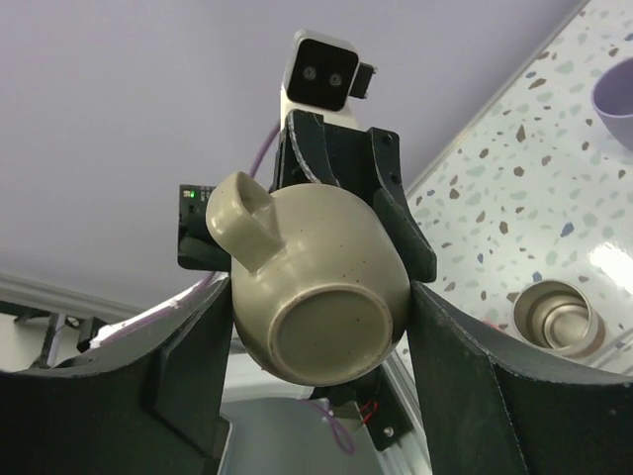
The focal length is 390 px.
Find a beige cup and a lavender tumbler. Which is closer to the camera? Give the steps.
Beige cup: pixel (321, 294), depth ~ 11.2 cm
Lavender tumbler: pixel (611, 96), depth ~ 44.9 cm
Compare the depths: 11.2 < 44.9
Answer: beige cup
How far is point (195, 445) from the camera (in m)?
0.100
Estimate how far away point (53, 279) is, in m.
0.670
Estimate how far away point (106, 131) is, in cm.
54.6
